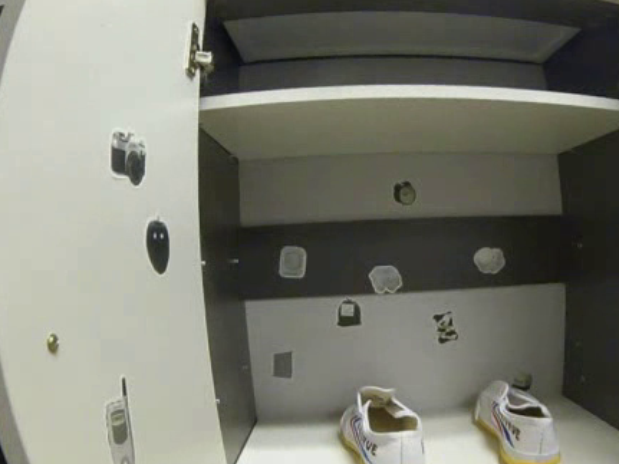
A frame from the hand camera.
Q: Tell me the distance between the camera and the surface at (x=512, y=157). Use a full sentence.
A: The depth of the surface at (x=512, y=157) is 653 millimetres.
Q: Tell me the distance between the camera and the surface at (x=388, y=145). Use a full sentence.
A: The depth of the surface at (x=388, y=145) is 624 millimetres.
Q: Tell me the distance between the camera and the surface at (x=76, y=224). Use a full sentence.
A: The depth of the surface at (x=76, y=224) is 210 millimetres.
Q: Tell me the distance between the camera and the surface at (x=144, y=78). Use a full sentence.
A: The depth of the surface at (x=144, y=78) is 297 millimetres.
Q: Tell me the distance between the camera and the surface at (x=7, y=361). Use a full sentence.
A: The depth of the surface at (x=7, y=361) is 145 millimetres.
